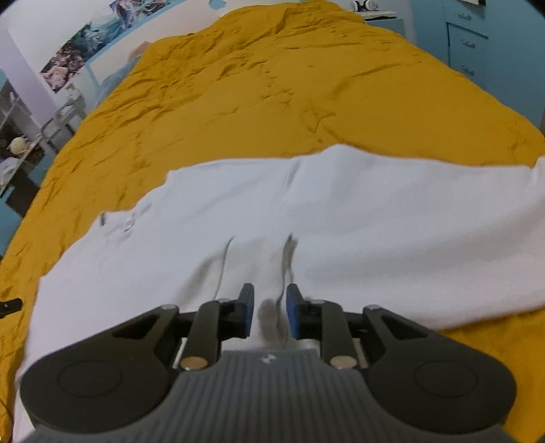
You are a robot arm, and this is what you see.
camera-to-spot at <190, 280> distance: 7.4 inches
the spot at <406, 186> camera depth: 7.1 inches
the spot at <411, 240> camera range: 6.0 inches
